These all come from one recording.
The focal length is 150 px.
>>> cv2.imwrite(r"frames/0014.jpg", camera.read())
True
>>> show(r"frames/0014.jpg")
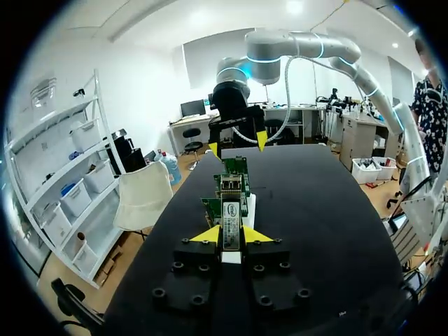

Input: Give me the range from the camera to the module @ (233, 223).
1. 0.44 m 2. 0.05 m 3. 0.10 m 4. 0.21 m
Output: 3. 0.10 m
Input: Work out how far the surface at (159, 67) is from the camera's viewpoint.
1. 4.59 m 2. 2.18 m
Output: 2. 2.18 m
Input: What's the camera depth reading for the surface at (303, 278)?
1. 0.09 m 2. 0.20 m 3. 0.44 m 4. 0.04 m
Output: 2. 0.20 m
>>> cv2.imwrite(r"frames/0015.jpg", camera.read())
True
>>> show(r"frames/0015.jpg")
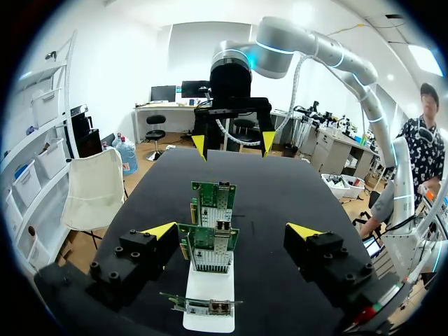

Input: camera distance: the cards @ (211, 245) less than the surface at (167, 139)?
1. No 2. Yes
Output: 2. Yes
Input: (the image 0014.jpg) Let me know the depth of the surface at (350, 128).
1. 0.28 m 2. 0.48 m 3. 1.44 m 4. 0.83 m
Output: 3. 1.44 m
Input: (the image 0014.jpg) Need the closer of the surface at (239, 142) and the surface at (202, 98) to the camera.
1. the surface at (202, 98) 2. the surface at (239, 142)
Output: 2. the surface at (239, 142)
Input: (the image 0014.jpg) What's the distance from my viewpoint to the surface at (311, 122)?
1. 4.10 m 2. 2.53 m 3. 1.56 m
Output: 2. 2.53 m
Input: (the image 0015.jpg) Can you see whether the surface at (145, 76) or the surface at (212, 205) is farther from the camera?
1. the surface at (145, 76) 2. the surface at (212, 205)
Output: 1. the surface at (145, 76)
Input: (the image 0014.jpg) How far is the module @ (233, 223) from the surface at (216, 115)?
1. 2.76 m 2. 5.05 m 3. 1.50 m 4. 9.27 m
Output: 1. 2.76 m
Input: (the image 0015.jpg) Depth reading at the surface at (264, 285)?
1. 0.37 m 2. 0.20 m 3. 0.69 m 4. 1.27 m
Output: 2. 0.20 m
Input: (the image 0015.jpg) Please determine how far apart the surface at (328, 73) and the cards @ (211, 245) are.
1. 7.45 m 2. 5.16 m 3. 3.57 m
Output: 3. 3.57 m
